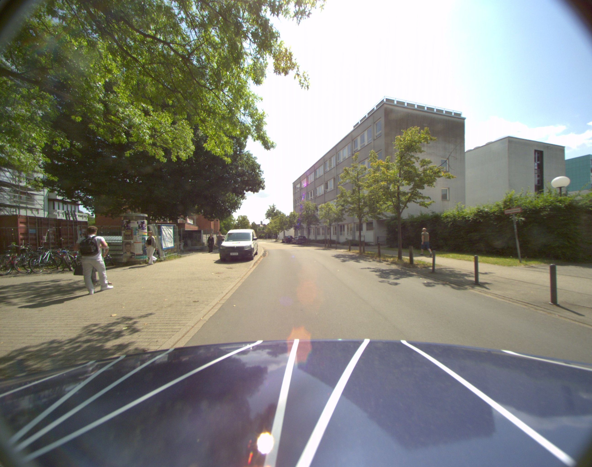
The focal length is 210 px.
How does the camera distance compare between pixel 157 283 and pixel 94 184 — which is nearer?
pixel 157 283

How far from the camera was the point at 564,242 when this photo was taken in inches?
370

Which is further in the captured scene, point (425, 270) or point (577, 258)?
point (577, 258)

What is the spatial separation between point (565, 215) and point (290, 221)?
32.3 meters

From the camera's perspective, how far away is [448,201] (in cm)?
2523

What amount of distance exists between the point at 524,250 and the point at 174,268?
1740 centimetres

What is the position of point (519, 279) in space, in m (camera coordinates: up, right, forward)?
(-1.40, 7.10, 6.65)

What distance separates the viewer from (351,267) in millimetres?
9833

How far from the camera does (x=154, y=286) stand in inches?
264

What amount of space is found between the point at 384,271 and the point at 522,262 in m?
6.74

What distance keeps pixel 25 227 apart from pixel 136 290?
399 inches

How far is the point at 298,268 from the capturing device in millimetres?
9814

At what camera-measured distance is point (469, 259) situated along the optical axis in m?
11.2

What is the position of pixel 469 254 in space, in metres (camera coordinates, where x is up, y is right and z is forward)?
(-1.16, 10.85, 13.07)

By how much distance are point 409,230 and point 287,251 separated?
11310mm

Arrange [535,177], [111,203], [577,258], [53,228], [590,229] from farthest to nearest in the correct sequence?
[535,177] > [111,203] > [53,228] > [590,229] > [577,258]

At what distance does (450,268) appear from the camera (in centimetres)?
875

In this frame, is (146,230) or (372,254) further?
(372,254)

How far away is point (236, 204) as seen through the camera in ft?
95.1

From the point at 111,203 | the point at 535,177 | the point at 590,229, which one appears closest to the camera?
the point at 590,229

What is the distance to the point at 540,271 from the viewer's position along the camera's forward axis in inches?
310

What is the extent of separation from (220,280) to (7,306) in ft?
16.0

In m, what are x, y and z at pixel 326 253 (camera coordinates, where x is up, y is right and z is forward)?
(-1.42, 2.30, 16.36)
